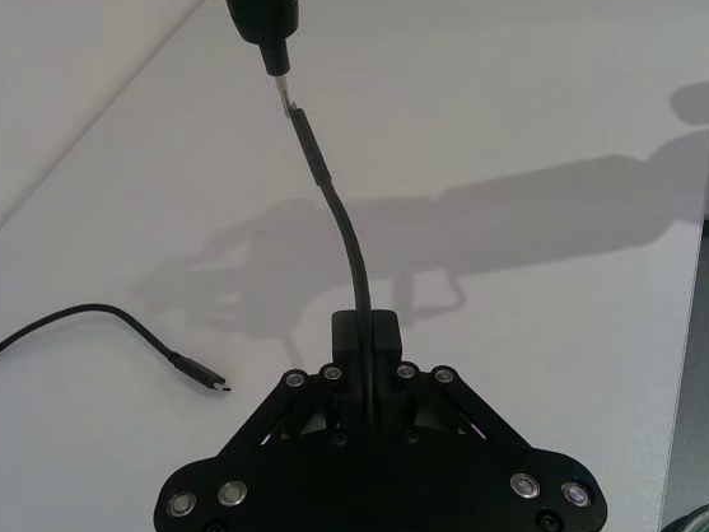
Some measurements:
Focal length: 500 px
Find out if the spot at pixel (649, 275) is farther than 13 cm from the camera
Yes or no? yes
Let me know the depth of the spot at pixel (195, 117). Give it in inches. Depth: 18 in.
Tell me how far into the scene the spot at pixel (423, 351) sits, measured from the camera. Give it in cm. Around 25 cm.
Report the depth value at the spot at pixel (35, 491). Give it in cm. Somewhere near 25 cm.
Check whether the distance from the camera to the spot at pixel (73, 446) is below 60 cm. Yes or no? yes
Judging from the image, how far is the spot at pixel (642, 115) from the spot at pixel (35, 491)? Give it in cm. The distance is about 42 cm.
